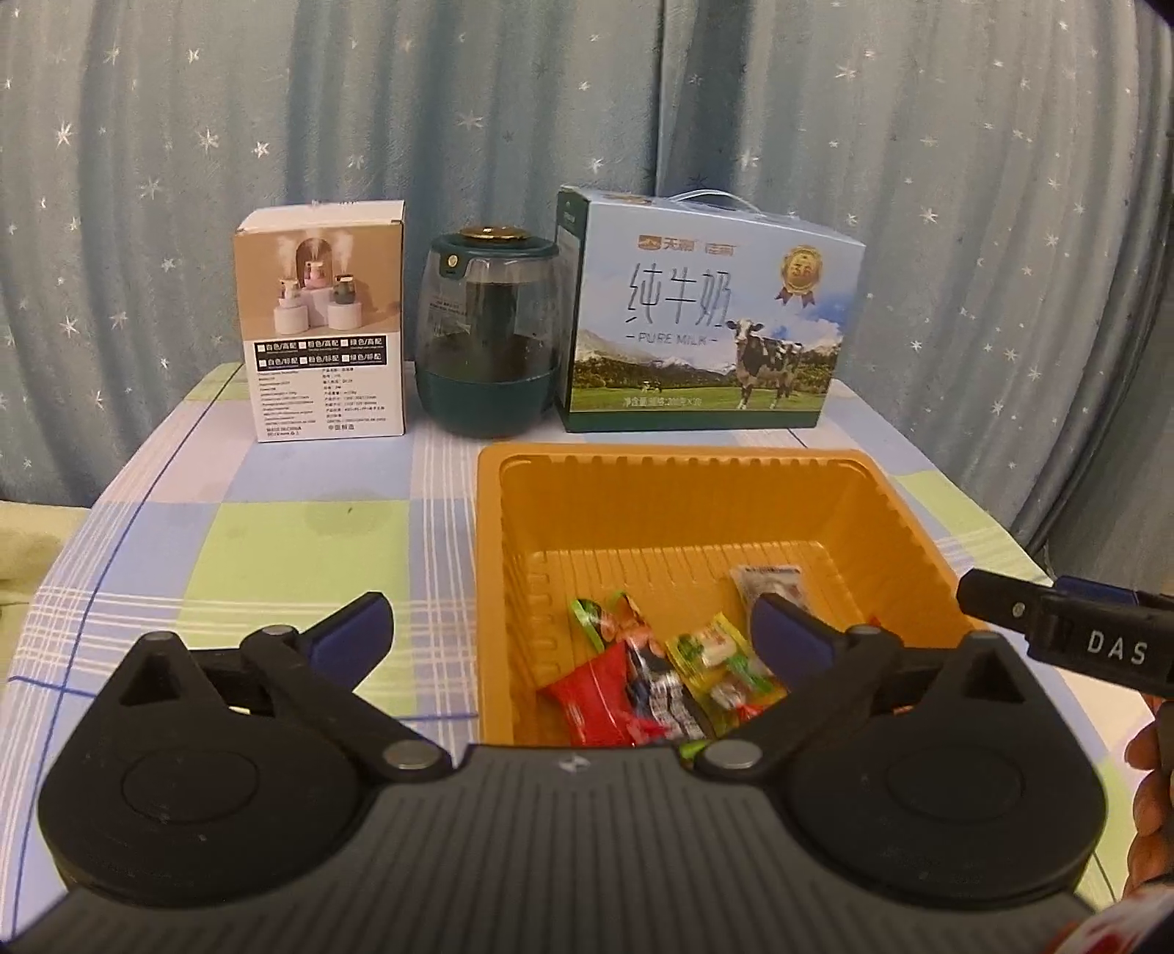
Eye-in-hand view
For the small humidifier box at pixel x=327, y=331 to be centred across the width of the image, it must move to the right.
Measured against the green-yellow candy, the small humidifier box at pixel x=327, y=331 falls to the left in the image.
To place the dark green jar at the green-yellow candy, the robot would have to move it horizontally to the right in the image.
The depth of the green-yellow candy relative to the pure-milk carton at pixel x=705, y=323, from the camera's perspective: closer.
